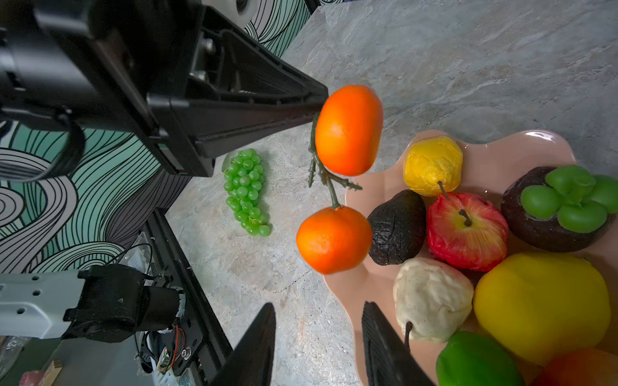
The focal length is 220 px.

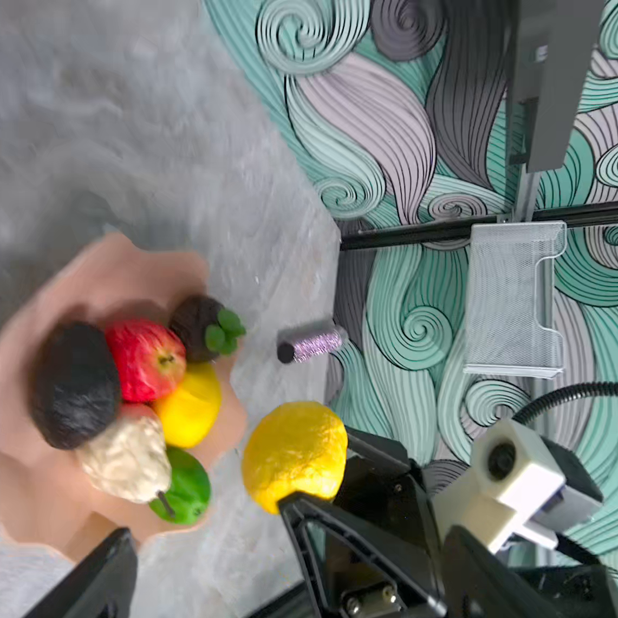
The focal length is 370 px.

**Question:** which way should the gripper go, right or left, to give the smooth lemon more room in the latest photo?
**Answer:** right

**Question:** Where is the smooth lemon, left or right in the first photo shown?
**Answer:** right

